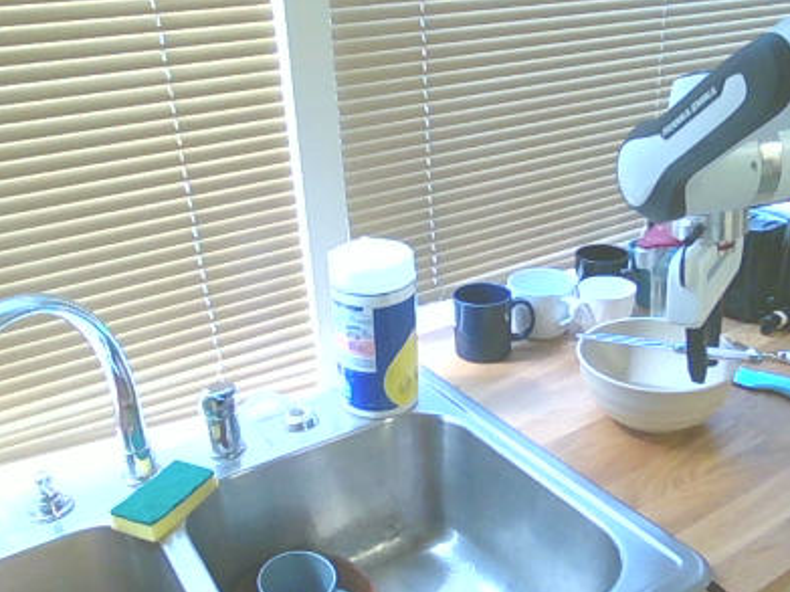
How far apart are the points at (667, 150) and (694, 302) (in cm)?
19.6
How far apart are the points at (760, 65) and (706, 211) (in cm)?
19.8
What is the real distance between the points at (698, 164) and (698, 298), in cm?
19.7
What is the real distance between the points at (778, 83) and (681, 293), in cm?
30.0
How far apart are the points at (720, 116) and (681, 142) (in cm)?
5.4
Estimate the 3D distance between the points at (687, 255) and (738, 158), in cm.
13.0
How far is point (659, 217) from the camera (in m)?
0.749
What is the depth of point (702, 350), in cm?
90.1
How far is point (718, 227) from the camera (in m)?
0.845
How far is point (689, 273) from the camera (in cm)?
82.2
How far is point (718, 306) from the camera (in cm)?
94.1
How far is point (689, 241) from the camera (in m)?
0.826
